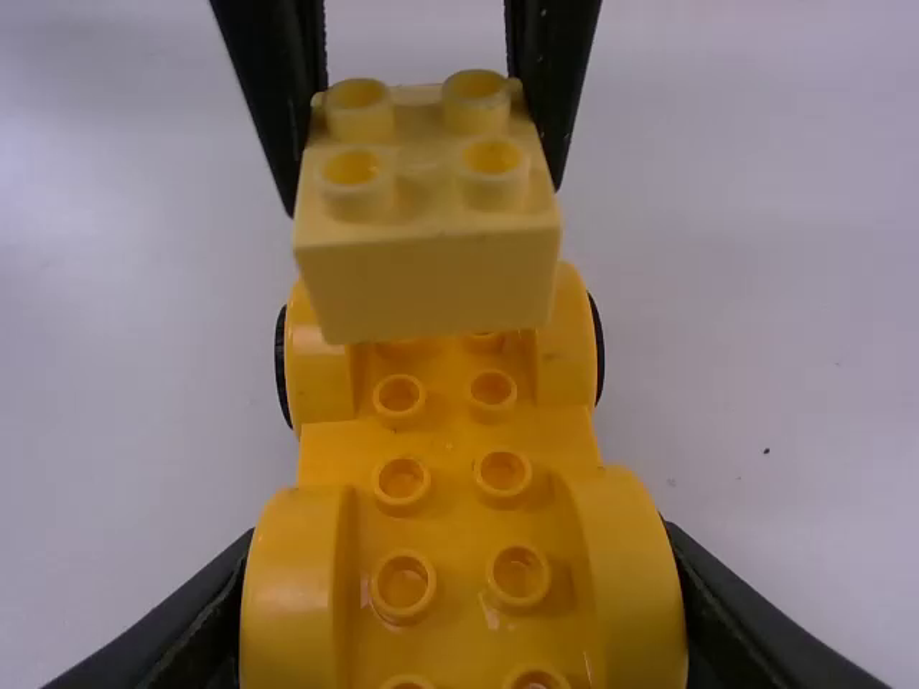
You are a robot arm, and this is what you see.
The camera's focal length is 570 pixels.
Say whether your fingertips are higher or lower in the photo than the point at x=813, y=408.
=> lower
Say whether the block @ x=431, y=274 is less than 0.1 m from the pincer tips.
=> yes
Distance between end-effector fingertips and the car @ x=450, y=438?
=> about 20 mm
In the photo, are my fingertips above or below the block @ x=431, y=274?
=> below
